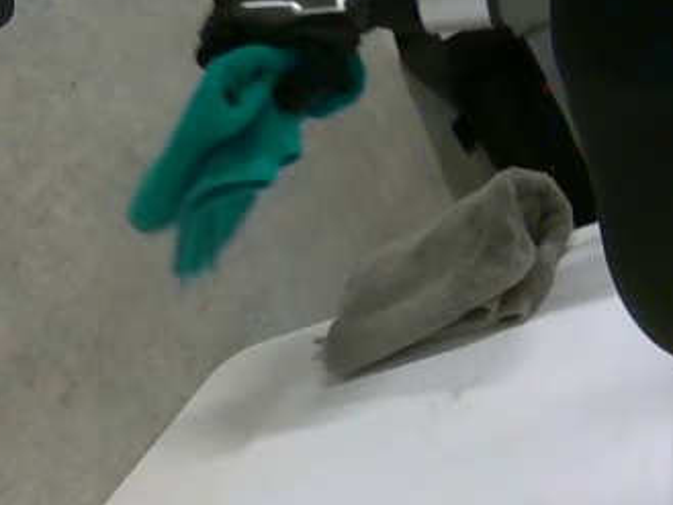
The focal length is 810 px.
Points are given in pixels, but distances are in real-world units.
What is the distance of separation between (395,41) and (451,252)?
1231 mm

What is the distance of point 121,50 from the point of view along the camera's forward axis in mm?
1036

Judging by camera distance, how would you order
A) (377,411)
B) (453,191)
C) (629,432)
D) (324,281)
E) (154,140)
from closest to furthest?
(629,432) < (377,411) < (154,140) < (324,281) < (453,191)

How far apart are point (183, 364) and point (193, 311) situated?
0.244 ft

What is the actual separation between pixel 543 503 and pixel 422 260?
26.3cm

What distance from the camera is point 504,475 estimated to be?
1.639ft

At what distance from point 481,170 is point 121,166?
117.5 centimetres

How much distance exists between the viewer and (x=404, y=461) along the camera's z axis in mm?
566

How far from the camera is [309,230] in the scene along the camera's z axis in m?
1.27

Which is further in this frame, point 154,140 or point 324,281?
point 324,281

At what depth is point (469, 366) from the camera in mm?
641

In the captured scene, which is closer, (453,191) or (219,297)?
(219,297)

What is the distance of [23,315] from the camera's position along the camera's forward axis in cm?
77.8

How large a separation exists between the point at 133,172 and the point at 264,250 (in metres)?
0.25

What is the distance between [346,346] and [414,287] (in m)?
0.08

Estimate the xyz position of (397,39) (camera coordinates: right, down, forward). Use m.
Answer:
(0.129, -0.465, 1.793)

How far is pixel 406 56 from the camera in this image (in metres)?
1.80

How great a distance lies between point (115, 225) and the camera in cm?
92.6

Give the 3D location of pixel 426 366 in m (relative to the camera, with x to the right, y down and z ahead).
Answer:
(0.071, 0.094, 0.677)

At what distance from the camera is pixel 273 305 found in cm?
112.5

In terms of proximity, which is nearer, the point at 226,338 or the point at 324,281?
the point at 226,338

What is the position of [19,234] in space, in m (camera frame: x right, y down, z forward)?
(-0.332, -0.019, 0.804)

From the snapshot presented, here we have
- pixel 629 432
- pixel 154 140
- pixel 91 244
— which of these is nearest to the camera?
pixel 629 432
